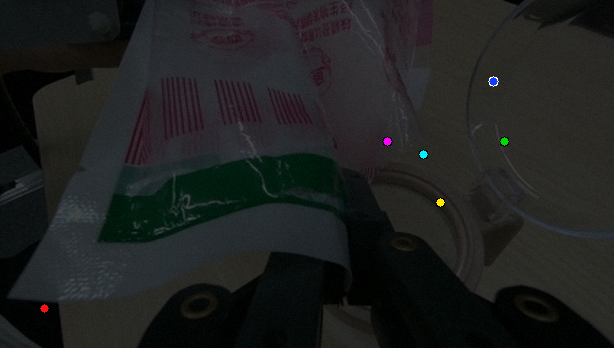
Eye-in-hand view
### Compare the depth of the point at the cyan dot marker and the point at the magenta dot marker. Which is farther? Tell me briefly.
Farther: the point at the cyan dot marker

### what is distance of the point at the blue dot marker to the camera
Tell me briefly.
Roughly 13.0 cm from the viewpoint.

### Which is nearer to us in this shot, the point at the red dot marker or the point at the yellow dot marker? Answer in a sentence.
The point at the yellow dot marker sits closer.

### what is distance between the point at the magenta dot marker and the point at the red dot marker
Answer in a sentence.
I'd say 35.7 cm.

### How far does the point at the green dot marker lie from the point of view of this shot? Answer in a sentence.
It's 13.6 cm away.

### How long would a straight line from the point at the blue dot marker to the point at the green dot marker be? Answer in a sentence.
That's roughly 2.6 cm.

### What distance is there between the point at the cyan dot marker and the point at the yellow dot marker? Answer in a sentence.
The distance is about 14.2 cm.

